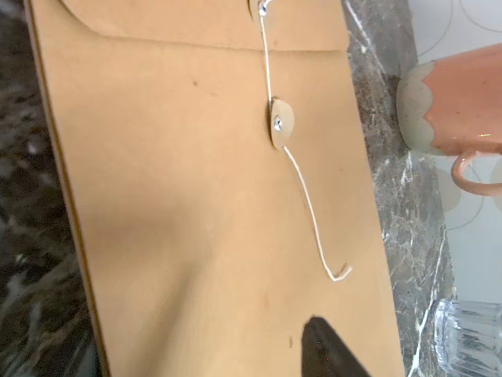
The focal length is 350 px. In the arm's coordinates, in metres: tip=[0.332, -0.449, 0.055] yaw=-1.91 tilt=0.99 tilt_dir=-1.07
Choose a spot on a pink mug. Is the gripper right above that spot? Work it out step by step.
Pink mug: pixel (480, 97)
Going straight down, the gripper lands at: (152, 321)
Offset right in the image ≈ 0.281 m
Offset up in the image ≈ 0.117 m
Image right, in the arm's axes = (cos(yaw), sin(yaw)) = (cos(-1.91), sin(-1.91)) = (-0.333, -0.943)
Image up, in the arm's axes = (-sin(yaw), cos(yaw)) = (0.943, -0.333)
Move = offset right × image right + offset up × image up = 0.281 × (-0.333, -0.943) + 0.117 × (0.943, -0.333) = (0.017, -0.304) m
New position = tip + move = (0.332, -0.449) + (0.017, -0.304) = (0.349, -0.753) m
Length of the move = √(0.017² + (-0.304)²) = 0.304 m
Lined up (within 0.02 m)? 0.304 ≥ 0.02, so no
